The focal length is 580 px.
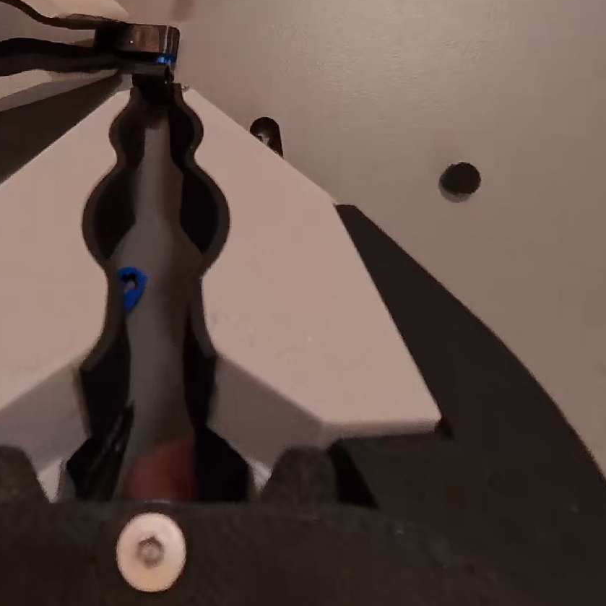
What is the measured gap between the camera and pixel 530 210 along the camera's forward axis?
15.1 cm

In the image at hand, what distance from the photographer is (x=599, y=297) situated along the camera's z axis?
0.153 meters

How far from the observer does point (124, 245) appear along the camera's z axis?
144 millimetres

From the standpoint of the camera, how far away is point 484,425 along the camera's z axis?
0.076 m

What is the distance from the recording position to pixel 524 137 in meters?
0.150

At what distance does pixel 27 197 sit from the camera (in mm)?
87

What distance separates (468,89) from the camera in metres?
0.148
